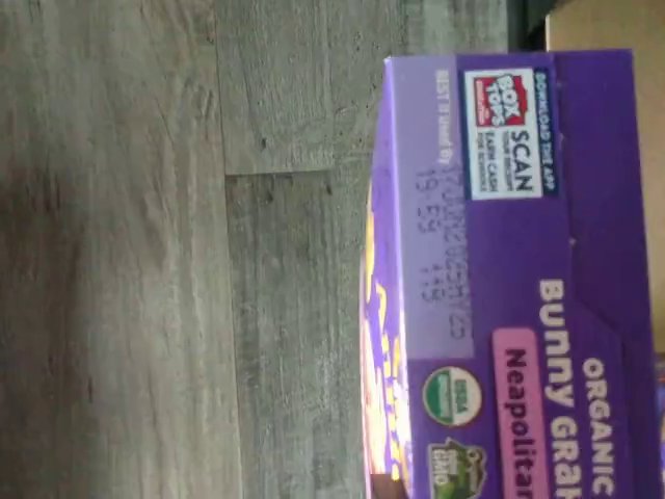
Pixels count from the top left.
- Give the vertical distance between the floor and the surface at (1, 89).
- 0.0 inches
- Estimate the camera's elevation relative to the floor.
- 19.2 inches
